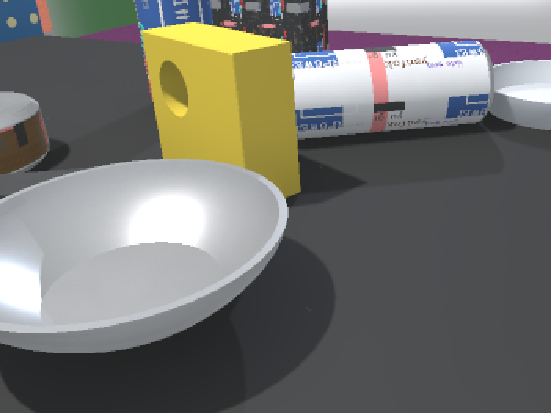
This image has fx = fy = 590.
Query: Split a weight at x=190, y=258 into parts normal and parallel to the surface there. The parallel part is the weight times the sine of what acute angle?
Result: approx. 0°
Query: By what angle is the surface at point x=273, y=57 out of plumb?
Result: approx. 0°
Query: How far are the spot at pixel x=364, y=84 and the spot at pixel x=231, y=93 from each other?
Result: approx. 107 mm
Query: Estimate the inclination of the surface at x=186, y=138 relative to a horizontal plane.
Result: approx. 90°
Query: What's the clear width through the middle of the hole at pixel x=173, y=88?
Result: approx. 30 mm
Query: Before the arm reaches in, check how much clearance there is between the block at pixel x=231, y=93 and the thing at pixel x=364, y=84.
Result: approx. 29 mm
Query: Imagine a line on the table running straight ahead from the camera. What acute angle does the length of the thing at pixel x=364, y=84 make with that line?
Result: approx. 88°
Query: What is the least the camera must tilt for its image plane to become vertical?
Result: approx. 27°
